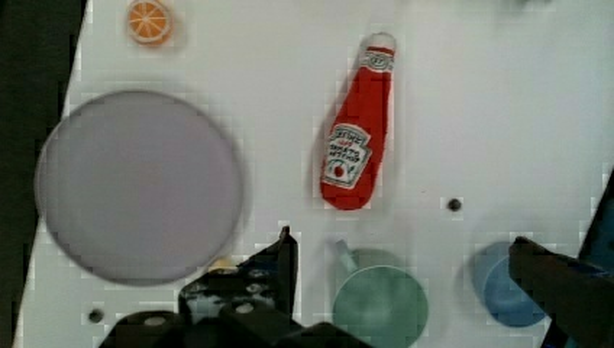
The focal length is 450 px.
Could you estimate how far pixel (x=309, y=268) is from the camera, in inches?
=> It's about 19.9 inches away.
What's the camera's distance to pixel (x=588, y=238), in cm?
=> Roughly 50.8 centimetres.
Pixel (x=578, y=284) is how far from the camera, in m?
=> 0.127 metres or so.
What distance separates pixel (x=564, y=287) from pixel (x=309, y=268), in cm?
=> That's roughly 38.8 centimetres.
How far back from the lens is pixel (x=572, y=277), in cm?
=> Estimated at 13.0 centimetres.
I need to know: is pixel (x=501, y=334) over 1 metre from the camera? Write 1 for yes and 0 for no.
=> 0
